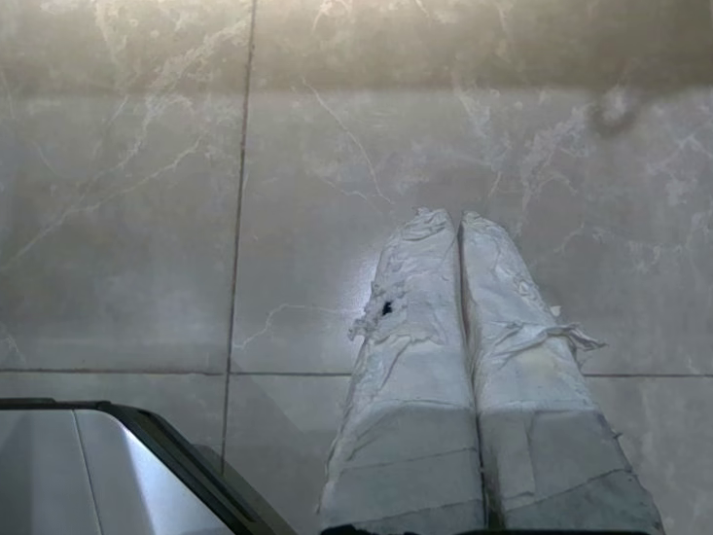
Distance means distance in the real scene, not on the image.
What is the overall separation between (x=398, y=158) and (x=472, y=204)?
98mm

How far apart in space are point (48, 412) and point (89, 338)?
0.264 metres

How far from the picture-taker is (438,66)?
0.730 meters

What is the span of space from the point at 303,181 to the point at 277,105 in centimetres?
9.9

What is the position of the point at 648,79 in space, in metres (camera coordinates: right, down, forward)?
(0.335, -0.217, 0.704)

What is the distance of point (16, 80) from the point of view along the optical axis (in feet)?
2.533

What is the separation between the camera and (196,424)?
25.89 inches

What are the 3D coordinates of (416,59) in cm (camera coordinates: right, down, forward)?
(7.0, -24.3, 73.4)

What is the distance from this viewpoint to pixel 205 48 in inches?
29.95

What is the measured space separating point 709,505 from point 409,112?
0.516 metres

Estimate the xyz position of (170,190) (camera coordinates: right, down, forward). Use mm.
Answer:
(-207, -87, 721)

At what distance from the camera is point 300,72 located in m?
0.743

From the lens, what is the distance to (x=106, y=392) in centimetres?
67.5

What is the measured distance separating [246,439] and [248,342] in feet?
0.321

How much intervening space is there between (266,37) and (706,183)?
530mm

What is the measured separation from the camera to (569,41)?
725 mm

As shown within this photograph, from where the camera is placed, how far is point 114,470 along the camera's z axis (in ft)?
1.386

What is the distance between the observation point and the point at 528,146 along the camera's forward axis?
69.7 cm
